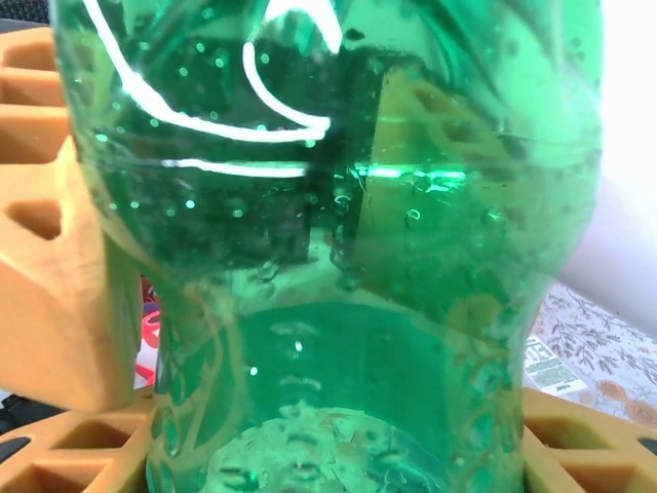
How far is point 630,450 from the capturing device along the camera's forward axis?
6.0cm

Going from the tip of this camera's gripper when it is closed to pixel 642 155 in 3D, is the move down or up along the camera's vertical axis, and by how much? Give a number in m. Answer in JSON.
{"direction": "up", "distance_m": 0.163}

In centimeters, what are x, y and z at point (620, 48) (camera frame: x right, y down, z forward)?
(41.0, -27.7, 56.5)

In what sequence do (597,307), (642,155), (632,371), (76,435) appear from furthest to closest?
1. (597,307)
2. (642,155)
3. (632,371)
4. (76,435)

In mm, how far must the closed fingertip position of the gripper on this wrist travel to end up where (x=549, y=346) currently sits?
588

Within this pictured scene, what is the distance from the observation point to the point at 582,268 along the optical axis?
0.710 meters

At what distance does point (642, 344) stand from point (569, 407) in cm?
63.9

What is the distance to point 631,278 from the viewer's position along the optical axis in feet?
2.063

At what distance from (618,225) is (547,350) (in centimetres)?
26.6

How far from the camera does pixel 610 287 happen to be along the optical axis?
66.8 cm

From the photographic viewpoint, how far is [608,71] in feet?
1.926

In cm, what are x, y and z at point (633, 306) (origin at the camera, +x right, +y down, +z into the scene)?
(48.4, 9.7, 63.7)

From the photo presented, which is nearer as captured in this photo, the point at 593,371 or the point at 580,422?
the point at 580,422

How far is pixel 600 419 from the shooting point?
74mm

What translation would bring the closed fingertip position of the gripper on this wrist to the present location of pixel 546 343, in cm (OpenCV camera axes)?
(31.4, 10.8, 48.8)

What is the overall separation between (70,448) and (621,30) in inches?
29.40

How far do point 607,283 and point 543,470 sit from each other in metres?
0.743

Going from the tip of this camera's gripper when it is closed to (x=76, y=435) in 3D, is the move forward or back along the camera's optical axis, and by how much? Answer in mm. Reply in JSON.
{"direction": "back", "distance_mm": 29}

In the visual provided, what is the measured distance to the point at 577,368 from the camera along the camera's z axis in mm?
538

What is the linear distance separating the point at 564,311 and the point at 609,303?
109mm

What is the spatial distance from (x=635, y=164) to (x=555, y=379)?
34.5 centimetres

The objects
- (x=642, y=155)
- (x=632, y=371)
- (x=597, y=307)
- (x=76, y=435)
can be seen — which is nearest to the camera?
(x=76, y=435)

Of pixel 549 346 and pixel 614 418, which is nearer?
pixel 614 418

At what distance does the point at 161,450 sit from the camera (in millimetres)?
65

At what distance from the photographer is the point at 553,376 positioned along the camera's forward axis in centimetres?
48.0

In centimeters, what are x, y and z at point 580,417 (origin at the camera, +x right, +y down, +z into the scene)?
(4.5, 3.1, 7.2)

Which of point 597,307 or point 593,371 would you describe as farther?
point 597,307
